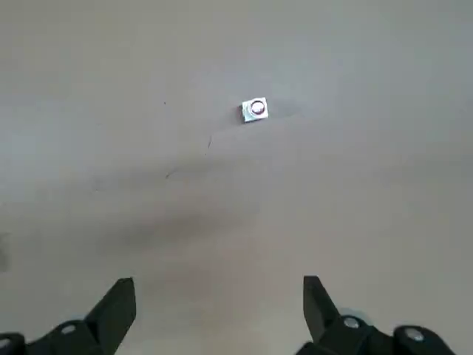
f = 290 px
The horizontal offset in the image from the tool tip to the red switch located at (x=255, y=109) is 3.5 cm right.
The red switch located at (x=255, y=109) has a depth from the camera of 44.6 cm.
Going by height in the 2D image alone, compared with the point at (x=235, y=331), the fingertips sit higher.
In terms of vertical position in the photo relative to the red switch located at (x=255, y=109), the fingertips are further down.
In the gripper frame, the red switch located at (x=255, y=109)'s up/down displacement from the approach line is 12.7 cm up.
